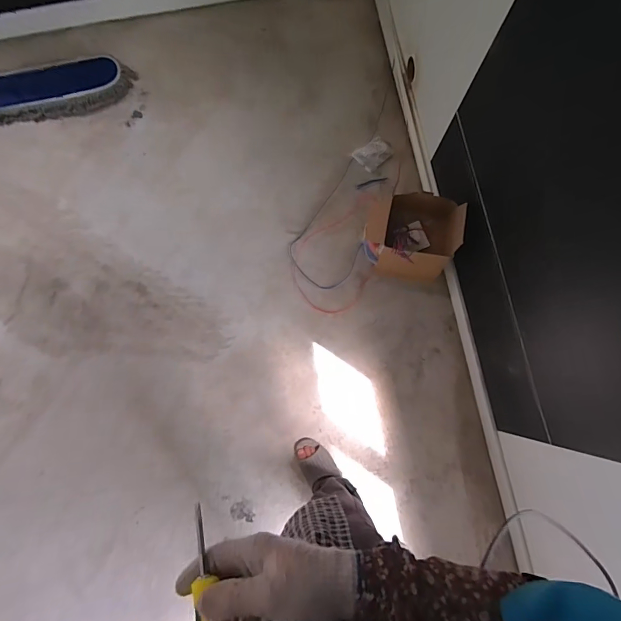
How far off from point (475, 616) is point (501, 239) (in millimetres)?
779

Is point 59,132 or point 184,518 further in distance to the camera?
point 59,132

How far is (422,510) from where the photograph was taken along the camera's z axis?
43.79 inches

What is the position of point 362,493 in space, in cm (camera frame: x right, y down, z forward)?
(15.0, 52.3, 113.0)

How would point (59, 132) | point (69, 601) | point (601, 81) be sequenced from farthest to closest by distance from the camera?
point (59, 132) > point (69, 601) > point (601, 81)

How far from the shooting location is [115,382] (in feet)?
3.902

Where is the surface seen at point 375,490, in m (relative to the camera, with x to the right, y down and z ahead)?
(0.186, 0.518, 1.135)

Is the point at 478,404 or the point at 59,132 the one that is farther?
the point at 59,132

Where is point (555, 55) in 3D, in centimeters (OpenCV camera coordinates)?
(41.2, -43.1, 66.5)

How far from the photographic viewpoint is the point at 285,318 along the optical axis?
4.001 ft

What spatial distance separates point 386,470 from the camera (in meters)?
1.143

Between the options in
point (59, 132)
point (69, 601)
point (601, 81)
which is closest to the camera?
point (601, 81)

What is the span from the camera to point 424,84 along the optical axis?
1168 millimetres

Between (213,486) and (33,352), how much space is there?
681 mm

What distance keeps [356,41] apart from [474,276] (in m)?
0.914

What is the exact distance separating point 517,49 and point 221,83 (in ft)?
3.130

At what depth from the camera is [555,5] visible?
25.08 inches

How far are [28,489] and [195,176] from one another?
105.7 cm

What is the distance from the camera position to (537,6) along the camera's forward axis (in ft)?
2.191

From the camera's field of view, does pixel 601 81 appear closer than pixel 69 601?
Yes

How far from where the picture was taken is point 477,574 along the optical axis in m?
0.348

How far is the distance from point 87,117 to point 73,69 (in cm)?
16.9

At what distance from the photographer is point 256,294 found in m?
1.230
